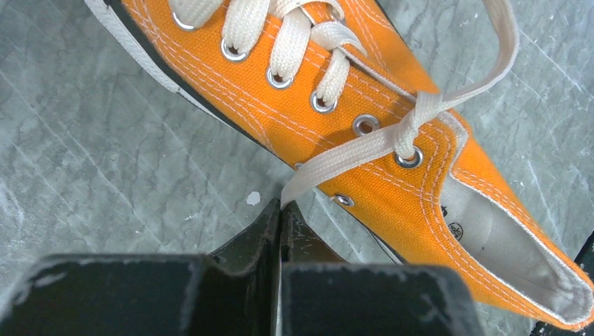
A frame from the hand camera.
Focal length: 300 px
pixel (126, 198) depth value = 13.5 cm
pixel (85, 153) depth value = 12.9 cm
pixel (415, 221) depth value = 11.2 cm
pixel (15, 34) depth value = 11.7 cm
pixel (361, 31) depth value = 11.2 cm
pixel (352, 119) depth value = 10.2 cm
camera range to pixel (88, 110) = 12.7 cm
